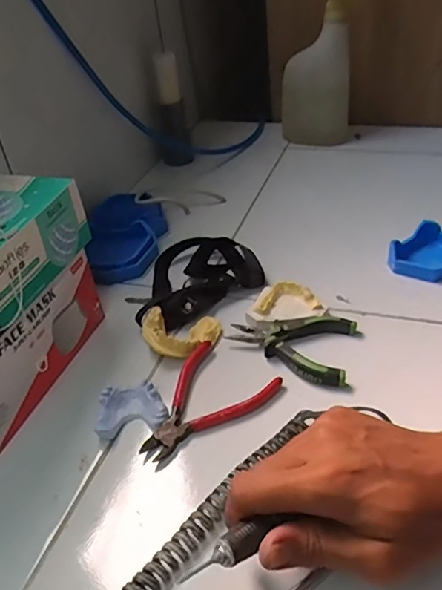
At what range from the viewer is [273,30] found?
81.5 centimetres

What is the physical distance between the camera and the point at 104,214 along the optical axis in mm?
626

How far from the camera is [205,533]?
334mm

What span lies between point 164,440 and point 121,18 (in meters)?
0.625

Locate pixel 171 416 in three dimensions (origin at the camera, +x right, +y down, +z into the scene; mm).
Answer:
(-39, 97, 406)

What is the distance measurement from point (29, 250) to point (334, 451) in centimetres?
27.2

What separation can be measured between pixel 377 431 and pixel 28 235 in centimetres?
28.9

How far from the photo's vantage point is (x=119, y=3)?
0.744 m

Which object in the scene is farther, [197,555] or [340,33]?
[340,33]

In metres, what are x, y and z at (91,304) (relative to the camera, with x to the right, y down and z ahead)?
(-0.126, 0.010, 0.503)

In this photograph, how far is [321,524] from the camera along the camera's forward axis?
10.77 inches

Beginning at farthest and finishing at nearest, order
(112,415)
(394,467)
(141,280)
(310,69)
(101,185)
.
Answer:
(310,69)
(101,185)
(141,280)
(112,415)
(394,467)

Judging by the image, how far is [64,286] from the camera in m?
0.460

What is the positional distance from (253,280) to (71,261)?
184 millimetres

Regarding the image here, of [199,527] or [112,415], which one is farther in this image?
[112,415]

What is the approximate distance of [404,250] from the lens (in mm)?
553

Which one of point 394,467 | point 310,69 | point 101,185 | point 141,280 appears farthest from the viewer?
point 310,69

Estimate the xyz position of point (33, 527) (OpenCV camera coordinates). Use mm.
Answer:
(-176, 218, 475)

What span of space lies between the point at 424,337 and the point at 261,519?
0.270m

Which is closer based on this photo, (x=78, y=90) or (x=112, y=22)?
(x=78, y=90)

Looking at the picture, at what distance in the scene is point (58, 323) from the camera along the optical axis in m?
0.454

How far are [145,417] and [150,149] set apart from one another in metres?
0.421

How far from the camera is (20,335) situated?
1.339 ft
